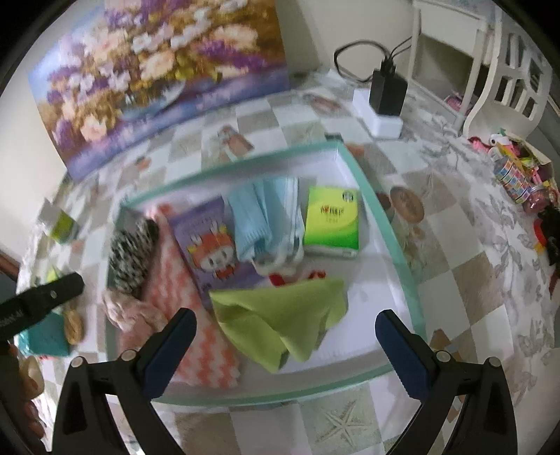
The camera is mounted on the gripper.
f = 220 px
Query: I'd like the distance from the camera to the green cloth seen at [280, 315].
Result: approximately 12.4 centimeters
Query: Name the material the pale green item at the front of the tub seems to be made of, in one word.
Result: Fabric
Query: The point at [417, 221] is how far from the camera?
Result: approximately 20.6 centimeters
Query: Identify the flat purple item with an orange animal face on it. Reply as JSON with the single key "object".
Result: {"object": "book"}
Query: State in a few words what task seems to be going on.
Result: Sorting items in a tub
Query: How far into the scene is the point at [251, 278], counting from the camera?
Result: approximately 18.7 centimeters
